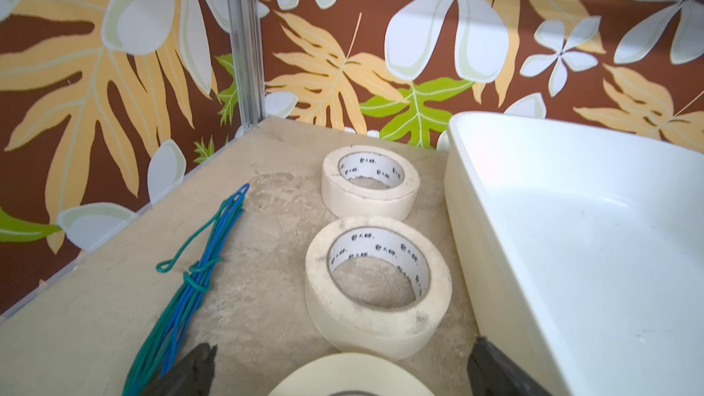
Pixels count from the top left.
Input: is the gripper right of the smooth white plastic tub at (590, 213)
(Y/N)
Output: N
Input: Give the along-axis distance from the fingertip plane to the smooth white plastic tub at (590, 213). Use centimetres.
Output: around 24.5 centimetres
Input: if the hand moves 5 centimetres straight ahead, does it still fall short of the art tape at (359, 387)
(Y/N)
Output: N
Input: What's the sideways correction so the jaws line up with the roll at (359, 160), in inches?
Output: right 0.6 inches
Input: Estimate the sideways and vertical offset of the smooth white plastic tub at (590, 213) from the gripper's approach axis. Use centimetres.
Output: right 32.0 centimetres, down 7.5 centimetres
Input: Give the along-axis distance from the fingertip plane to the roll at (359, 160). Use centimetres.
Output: around 27.7 centimetres
